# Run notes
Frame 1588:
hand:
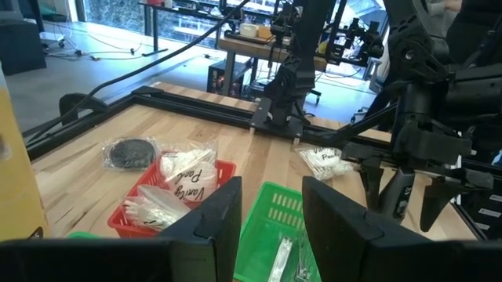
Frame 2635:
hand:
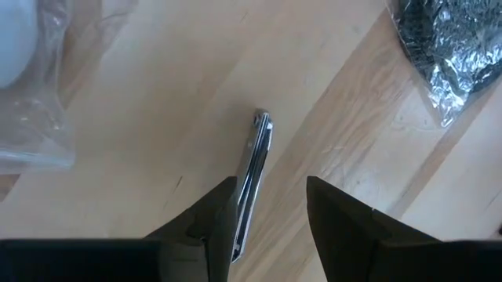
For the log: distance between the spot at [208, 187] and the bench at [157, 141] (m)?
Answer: About 0.033 m
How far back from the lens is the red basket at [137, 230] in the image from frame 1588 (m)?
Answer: About 0.252 m
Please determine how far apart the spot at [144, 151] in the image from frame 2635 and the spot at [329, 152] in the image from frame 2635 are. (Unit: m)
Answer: About 0.094 m
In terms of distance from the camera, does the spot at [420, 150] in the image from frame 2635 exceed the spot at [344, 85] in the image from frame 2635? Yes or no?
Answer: Yes
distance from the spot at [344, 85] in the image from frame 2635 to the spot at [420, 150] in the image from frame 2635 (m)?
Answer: About 0.076 m
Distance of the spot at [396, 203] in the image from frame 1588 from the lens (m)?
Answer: About 0.349 m
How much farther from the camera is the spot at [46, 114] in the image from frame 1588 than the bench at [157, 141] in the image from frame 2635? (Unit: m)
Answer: 2.090 m
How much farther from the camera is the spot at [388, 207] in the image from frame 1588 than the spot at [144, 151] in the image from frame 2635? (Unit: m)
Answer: 0.246 m
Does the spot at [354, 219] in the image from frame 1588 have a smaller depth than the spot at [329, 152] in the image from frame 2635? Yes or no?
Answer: Yes
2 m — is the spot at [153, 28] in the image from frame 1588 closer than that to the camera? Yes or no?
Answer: No
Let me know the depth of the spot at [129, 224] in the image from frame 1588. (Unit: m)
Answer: About 0.261 m
